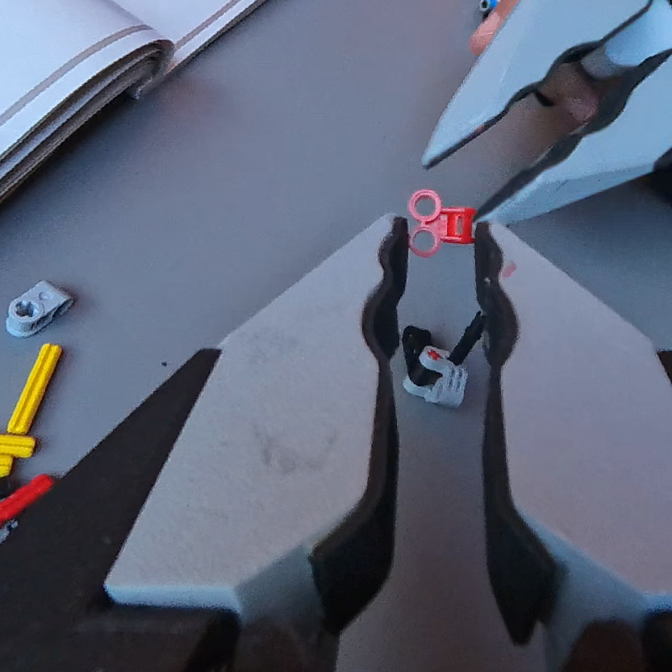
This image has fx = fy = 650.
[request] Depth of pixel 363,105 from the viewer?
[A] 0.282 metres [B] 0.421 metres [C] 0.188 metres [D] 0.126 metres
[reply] A
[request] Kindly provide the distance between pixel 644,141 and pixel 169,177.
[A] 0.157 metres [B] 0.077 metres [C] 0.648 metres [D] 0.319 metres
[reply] A
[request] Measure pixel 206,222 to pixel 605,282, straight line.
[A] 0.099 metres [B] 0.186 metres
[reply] B
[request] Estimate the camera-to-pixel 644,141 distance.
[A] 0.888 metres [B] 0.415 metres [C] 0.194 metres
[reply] C
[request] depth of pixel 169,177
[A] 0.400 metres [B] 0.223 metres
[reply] B
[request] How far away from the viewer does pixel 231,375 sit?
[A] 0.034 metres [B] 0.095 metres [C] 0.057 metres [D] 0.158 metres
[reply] B
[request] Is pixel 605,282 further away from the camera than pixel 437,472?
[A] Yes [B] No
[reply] A
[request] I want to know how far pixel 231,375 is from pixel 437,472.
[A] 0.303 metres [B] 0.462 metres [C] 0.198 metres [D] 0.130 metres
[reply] D
